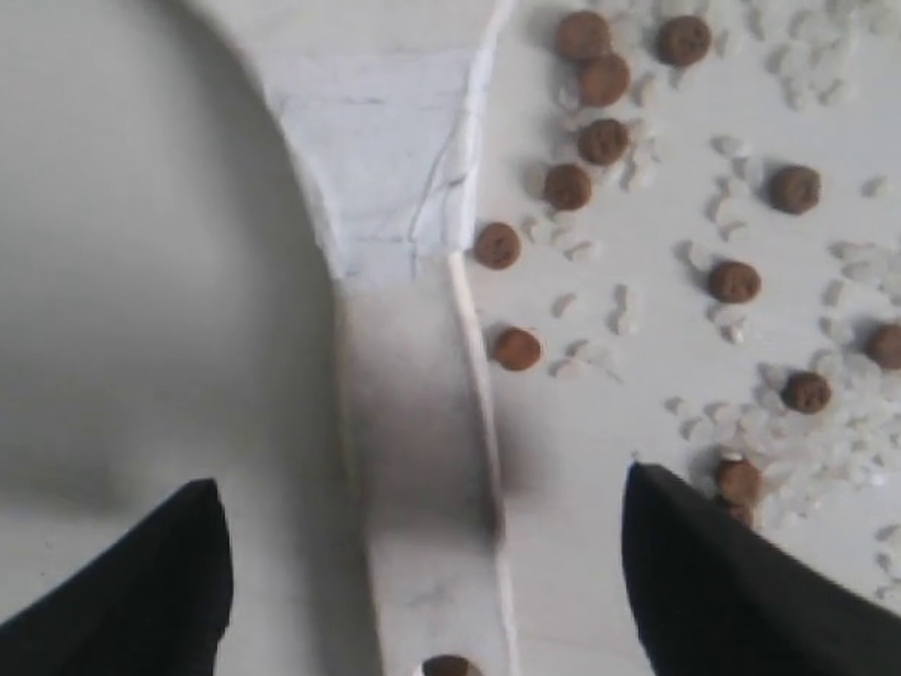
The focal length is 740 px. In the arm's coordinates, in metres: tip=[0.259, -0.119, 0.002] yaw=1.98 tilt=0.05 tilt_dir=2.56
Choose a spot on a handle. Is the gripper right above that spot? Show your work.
Handle: pixel (417, 408)
Where the gripper would land: (424, 513)
Offset right in the image ≈ -0.002 m
Offset up in the image ≈ 0.018 m
Image right, in the arm's axes = (cos(yaw), sin(yaw)) = (cos(1.98), sin(1.98)) = (-0.398, 0.917)
Image up, in the arm's axes = (-sin(yaw), cos(yaw)) = (-0.917, -0.398)
Move = offset right * image right + offset up * image up = -0.002 * (-0.398, 0.917) + 0.018 * (-0.917, -0.398) = (-0.016, -0.009) m
Target = tip + move = (0.259, -0.119) + (-0.016, -0.009) = (0.243, -0.128) m
Distance to move = sqrt((-0.016)^2 + (-0.009)^2) = 0.018 m
Lined up (within 0.02 m)? 0.018 < 0.02, so yes
